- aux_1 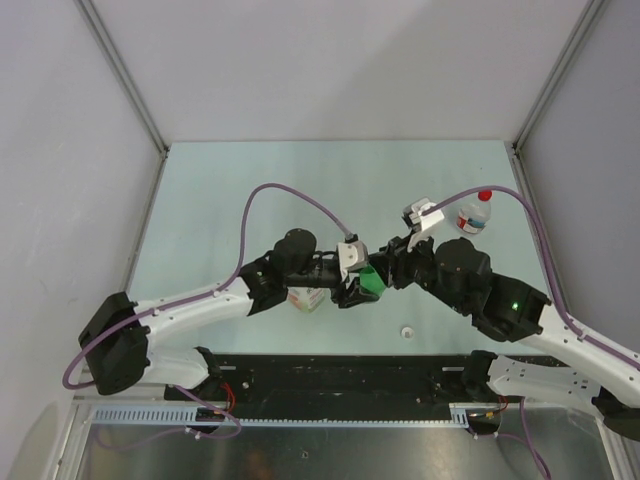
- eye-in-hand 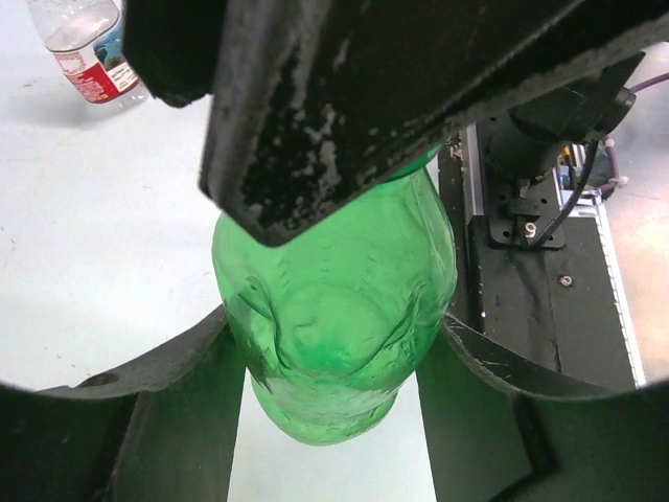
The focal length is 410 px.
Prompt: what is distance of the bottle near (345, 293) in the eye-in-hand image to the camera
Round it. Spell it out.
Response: Eight centimetres

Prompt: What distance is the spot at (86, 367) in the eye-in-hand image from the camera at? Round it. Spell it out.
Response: Thirty-two centimetres

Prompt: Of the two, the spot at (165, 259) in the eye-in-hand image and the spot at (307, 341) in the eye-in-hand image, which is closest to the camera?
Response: The spot at (307, 341) in the eye-in-hand image

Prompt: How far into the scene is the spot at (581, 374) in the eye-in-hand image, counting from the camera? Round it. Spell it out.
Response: Thirty-two centimetres

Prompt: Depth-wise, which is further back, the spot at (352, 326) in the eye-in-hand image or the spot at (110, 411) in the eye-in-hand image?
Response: The spot at (352, 326) in the eye-in-hand image

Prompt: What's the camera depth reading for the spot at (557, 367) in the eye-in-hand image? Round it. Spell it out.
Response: Thirty-three centimetres

